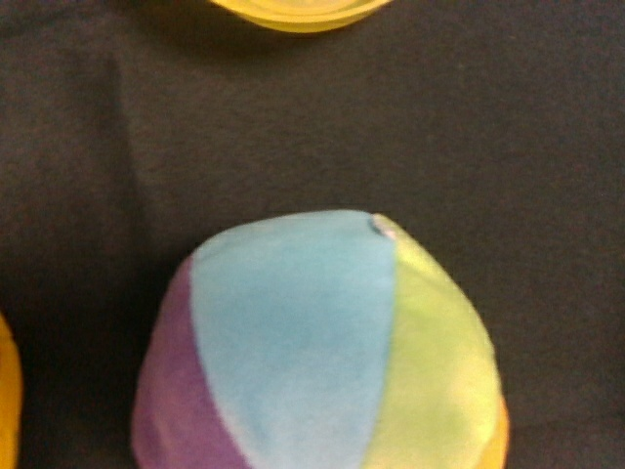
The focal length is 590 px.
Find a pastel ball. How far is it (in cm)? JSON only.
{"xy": [315, 344], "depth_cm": 13.4}
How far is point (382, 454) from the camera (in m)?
0.129
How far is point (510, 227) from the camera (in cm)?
22.9
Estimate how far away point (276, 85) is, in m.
0.230
